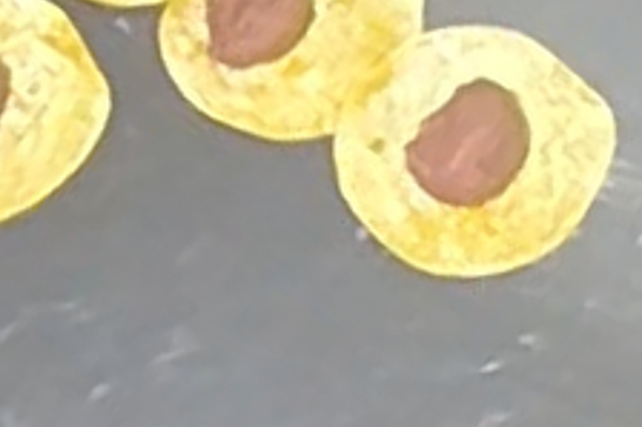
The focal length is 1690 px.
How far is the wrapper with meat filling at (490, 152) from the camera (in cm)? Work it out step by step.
Edges: (555, 55), (388, 255)
Actual size ≈ 8.2 cm
Size in the image = √((555 − 388)² + (255 − 55)²) = 261 px
Distance from the camera = focal length × actual size ÷ size in the image = 1690 × 8.2 ÷ 261 = 53.1 cm
